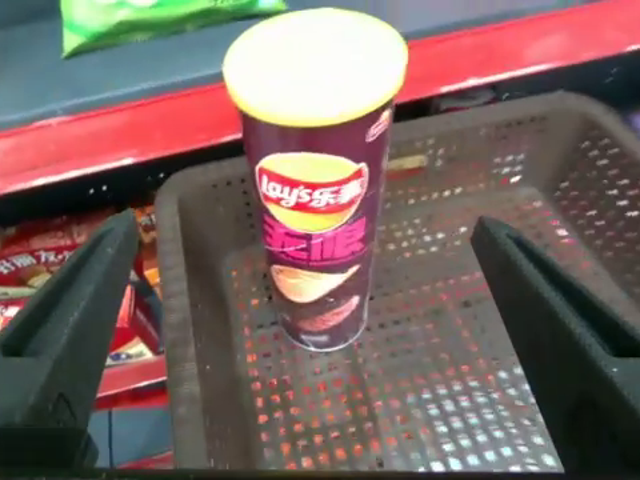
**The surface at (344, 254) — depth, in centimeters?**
Depth: 22.5 centimeters.

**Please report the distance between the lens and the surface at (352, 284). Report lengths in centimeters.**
I'd estimate 25.9 centimeters.

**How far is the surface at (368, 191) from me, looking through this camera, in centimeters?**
Maybe 19.9 centimeters.

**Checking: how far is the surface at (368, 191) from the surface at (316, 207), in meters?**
It comes to 0.025 meters.

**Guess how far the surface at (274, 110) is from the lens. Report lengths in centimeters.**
15.5 centimeters, roughly.

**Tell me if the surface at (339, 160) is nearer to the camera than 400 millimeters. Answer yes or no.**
yes

